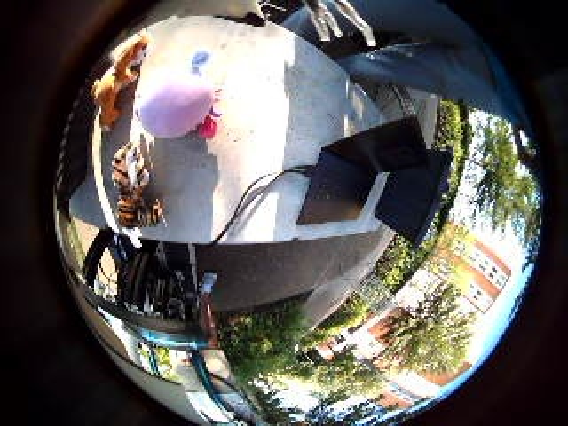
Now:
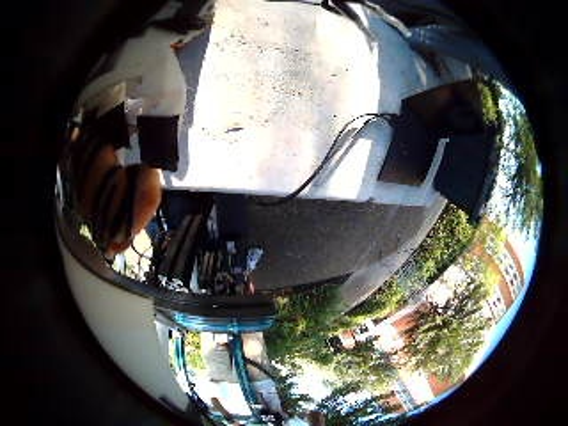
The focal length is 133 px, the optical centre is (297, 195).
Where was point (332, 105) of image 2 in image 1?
[236, 169]
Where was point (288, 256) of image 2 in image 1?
[244, 279]
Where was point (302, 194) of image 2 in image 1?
[220, 242]
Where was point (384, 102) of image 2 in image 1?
[297, 155]
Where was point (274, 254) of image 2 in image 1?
[229, 277]
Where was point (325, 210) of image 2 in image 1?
hidden
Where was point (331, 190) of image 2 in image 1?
[247, 237]
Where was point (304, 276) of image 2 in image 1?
[263, 296]
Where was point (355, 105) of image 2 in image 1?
[261, 165]
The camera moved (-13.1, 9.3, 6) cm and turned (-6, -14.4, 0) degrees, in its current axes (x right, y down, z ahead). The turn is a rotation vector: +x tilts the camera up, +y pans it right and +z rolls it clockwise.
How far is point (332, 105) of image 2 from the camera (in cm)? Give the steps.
Match in image 1: (236, 169)
Lens distortion: too large to triangulate
Depth by eye ≈ 22.6 cm
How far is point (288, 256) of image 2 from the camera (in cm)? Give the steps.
Match in image 1: (244, 279)
Lens distortion: too large to triangulate
Depth by eye ≈ 119.9 cm
